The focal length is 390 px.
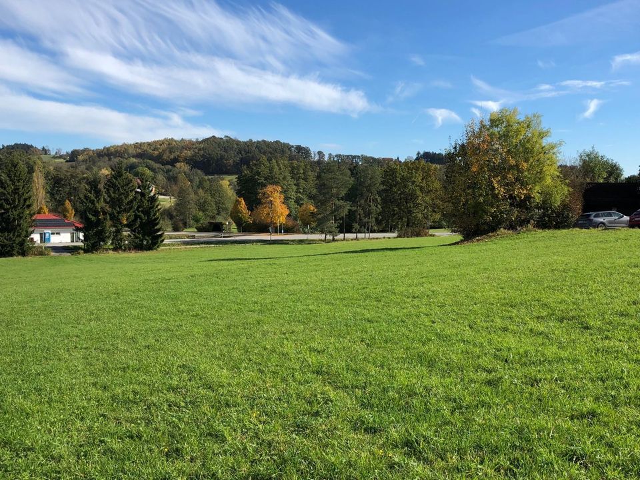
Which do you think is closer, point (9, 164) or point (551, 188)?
point (551, 188)

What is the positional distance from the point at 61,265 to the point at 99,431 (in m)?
34.6

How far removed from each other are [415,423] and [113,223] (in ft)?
156

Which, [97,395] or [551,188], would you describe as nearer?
[97,395]

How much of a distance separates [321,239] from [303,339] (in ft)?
184

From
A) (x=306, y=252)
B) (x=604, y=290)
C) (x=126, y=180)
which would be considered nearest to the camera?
(x=604, y=290)

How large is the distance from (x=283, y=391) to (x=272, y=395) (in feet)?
0.47

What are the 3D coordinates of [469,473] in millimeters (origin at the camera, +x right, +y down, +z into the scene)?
(1167, 1830, 3018)

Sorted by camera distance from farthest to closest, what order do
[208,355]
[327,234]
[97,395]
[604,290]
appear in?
[327,234], [604,290], [208,355], [97,395]

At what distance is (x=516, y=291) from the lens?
8055 millimetres

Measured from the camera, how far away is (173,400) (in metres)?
4.64

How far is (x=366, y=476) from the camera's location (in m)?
3.07

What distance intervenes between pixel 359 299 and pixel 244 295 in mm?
3672

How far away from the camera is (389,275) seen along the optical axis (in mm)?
11828

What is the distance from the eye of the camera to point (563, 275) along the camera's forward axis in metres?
8.88

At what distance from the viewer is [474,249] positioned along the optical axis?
16.7 metres

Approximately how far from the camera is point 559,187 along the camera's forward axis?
77.8ft

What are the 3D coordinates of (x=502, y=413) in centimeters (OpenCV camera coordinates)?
(176, 167, 371)

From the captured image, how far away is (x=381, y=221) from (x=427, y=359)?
69.9 metres

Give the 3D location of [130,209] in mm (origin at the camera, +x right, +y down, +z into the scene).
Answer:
(-22072, -3530, 44844)

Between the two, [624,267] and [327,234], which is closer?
[624,267]

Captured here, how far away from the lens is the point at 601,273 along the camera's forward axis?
28.3ft

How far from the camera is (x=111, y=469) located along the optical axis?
342 centimetres
